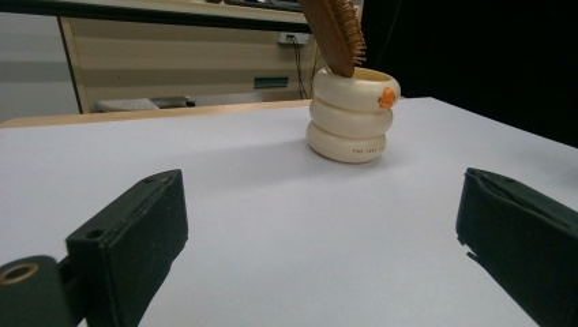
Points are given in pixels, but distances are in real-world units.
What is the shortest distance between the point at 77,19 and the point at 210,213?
126.7 cm

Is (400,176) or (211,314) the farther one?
(400,176)

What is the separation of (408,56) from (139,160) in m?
1.559

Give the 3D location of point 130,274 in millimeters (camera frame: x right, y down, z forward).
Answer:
(-35, 24, 64)

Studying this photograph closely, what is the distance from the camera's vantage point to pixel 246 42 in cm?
145.6

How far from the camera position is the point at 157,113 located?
0.478 m

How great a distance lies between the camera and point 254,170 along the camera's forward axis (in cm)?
31.5

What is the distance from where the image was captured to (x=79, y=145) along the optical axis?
1.048ft

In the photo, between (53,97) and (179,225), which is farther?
(53,97)

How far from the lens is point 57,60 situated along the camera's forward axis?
1.103m

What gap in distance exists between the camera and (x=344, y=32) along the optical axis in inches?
11.35

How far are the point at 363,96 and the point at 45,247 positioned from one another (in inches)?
11.57

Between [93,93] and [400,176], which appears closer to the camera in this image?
[400,176]

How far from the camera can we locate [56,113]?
3.871 feet

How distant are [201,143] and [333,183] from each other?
0.546 feet

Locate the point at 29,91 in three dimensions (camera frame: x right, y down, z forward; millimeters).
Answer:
(-978, -268, 1105)

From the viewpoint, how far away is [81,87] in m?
1.209
